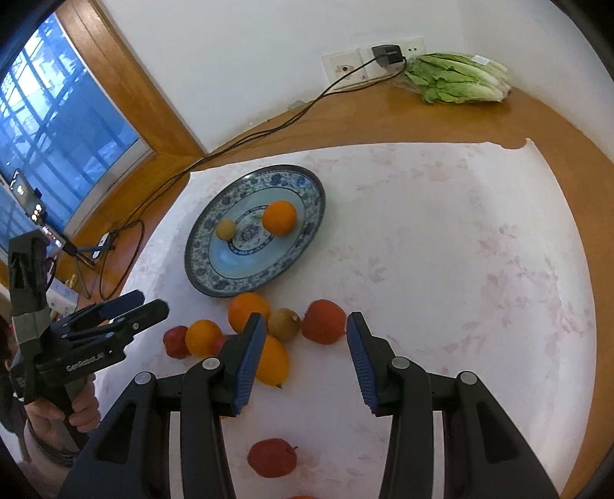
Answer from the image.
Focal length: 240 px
> How far into the scene is the blue patterned plate located at <215, 276>, counting from the camera? Answer in a sentence.
It's 0.235 meters away.
> In this image, is the surface at <484, 305> over 0.06 meters away from the camera? True or false?
true
> Who's farther from the camera here, the small yellow-brown fruit located at <225, 229> or the red fruit located at <323, 321>? Answer in a sentence.
The small yellow-brown fruit is the farther one.
> Give me the range from the camera to the surface at <173, 183>. Tell me briefly.
Close to 0.477 meters.
